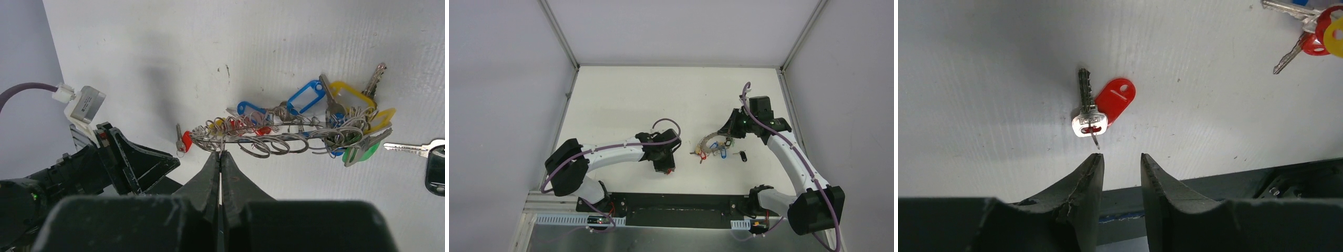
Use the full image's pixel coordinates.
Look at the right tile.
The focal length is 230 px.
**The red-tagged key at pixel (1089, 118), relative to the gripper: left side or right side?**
left

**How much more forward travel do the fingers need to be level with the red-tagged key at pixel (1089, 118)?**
about 0.025 m

